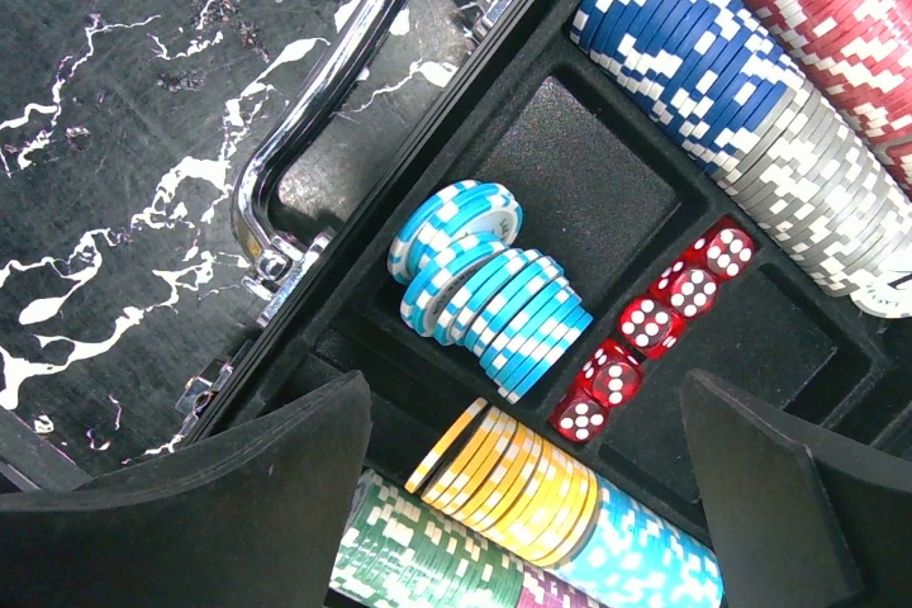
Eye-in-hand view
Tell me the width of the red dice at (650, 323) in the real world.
21 millimeters, roughly.
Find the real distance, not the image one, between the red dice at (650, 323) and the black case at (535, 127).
It's about 76 millimeters.
